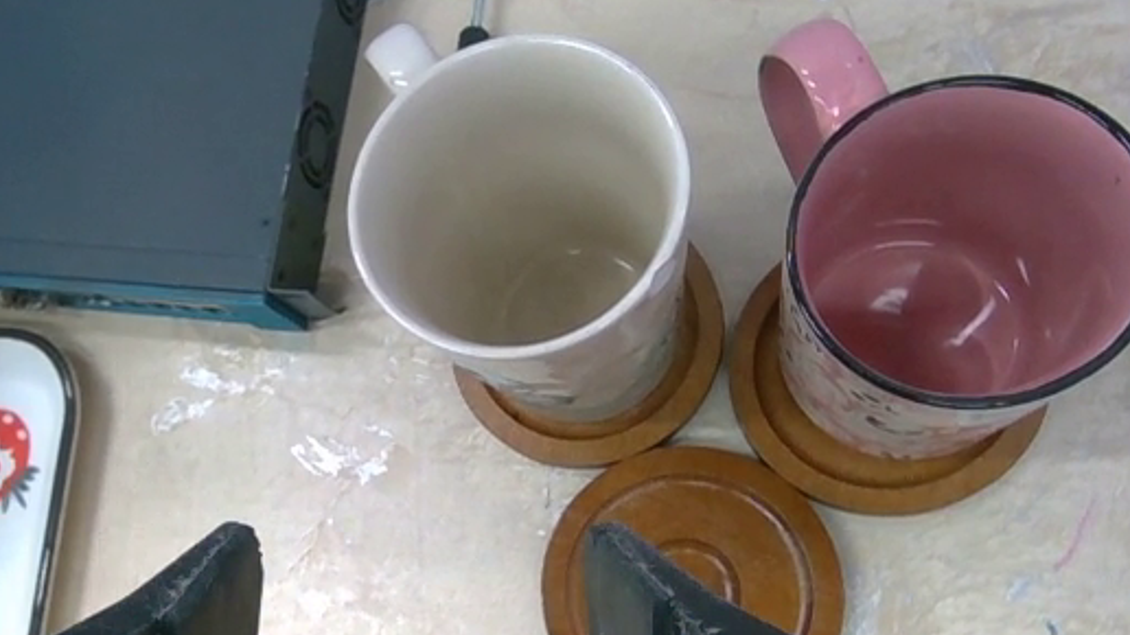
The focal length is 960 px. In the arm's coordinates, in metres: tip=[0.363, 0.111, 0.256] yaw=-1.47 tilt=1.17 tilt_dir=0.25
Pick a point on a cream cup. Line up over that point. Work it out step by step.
Cream cup: pixel (526, 206)
Where the gripper would land: (626, 627)
Error right in the image ≈ -0.018 m
Error up in the image ≈ 0.143 m
Image right, in the arm's axes = (cos(yaw), sin(yaw)) = (cos(-1.47), sin(-1.47)) = (0.101, -0.995)
Image up, in the arm's axes = (-sin(yaw), cos(yaw)) = (0.995, 0.101)
Move = error right · image right + error up · image up = -0.018 · (0.101, -0.995) + 0.143 · (0.995, 0.101) = (0.140, 0.032) m
Target = tip + move = (0.363, 0.111) + (0.140, 0.032) = (0.503, 0.143) m
Length of the move = √(0.140² + 0.032²) = 0.144 m
Lined up already (within 0.02 m)? 0.144 ≥ 0.02, so no
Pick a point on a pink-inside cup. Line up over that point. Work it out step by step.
Pink-inside cup: pixel (975, 252)
Where the gripper would land: (626, 627)
Error right in the image ≈ 0.130 m
Error up in the image ≈ 0.122 m
Image right, in the arm's axes = (cos(yaw), sin(yaw)) = (cos(-1.47), sin(-1.47)) = (0.101, -0.995)
Image up, in the arm's axes = (-sin(yaw), cos(yaw)) = (0.995, 0.101)
Move = error right · image right + error up · image up = 0.130 · (0.101, -0.995) + 0.122 · (0.995, 0.101) = (0.135, -0.117) m
Target = tip + move = (0.363, 0.111) + (0.135, -0.117) = (0.498, -0.006) m
Length of the move = √(0.135² + (-0.117)²) = 0.179 m
Lined up already (within 0.02 m)? 0.179 ≥ 0.02, so no
